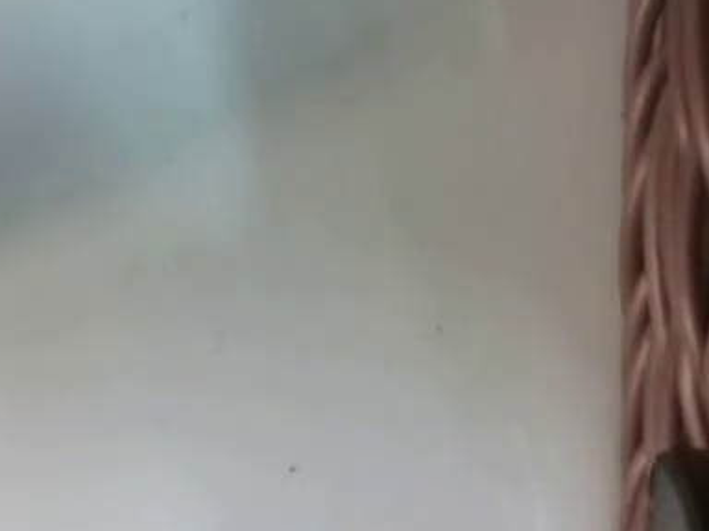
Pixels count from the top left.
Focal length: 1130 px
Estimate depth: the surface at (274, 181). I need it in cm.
13.6 centimeters
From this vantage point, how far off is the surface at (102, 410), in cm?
13.3 centimeters
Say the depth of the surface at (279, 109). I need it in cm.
13.4 centimeters
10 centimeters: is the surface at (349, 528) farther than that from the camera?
yep
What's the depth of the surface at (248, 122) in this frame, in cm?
13.3 centimeters
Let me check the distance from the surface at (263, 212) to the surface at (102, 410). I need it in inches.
1.2 inches
